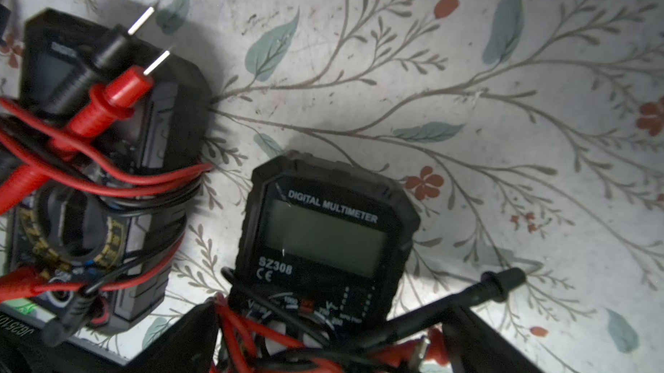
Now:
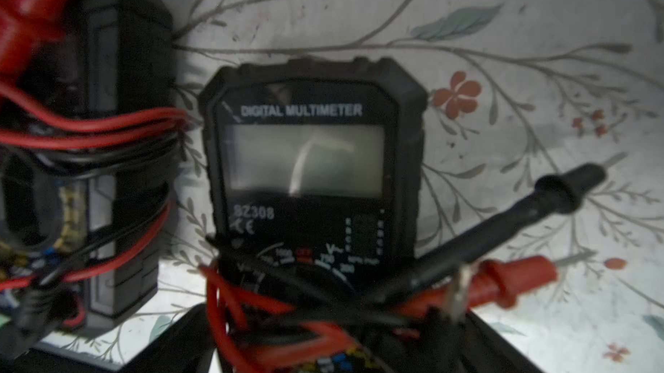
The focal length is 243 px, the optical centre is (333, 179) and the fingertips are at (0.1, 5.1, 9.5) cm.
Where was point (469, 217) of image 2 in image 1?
[426, 277]
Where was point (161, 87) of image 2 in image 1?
[195, 145]
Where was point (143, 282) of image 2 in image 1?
[155, 293]
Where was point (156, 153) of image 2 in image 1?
[185, 198]
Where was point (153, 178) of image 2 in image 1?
[177, 212]
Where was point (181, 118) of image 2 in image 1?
[208, 169]
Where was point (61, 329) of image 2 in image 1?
[88, 325]
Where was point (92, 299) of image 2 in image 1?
[116, 305]
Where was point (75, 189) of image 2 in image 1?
[120, 221]
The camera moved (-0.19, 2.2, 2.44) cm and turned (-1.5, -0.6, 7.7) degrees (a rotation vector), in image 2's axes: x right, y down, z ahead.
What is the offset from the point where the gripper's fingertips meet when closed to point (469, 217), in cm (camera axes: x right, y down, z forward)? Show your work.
In image 1: (426, 277)
Lens distortion: small, but non-square pixels can throw off triangulation
Estimated depth ~ 10.2 cm
Right of the camera = (x - centre x) * depth / focal length = (469 - 333) * 10.2 / 243 = 5.7 cm
Down from the camera = (y - centre y) * depth / focal length = (217 - 179) * 10.2 / 243 = 1.6 cm
From the fingertips = (right, down, depth) - fingertips = (5.7, 1.6, 10.2) - (0.1, 5.1, 9.5) = (5.6, -3.5, 0.7) cm
Between the fingers? no
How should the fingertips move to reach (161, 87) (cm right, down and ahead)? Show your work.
In image 1: (195, 145)
Lens distortion: small
Without the rotation = (195, 145) rotated by (1.5, 0.6, -7.7) degrees = (194, 157)
Disparity in y = 157 - 87 = 70 px
Pixels from centre = 157 - 179 = -22 px
Depth = (focal length * move down - pixels from centre * move ahead) / disparity = (243 * 2.2 - (-22) * 2.44) / 70 = (534.6 - (-53.68)) / 70 = 588.28 / 70 = 8.4 cm
Right of the camera ~ -5.9 cm
Down from the camera ~ -3.0 cm
From the fingertips = (right, down, depth) - fingertips = (-5.9, -3.0, 8.4) - (0.1, 5.1, 9.5) = (-6.0, -8.1, -1.1) cm
Between the fingers? no
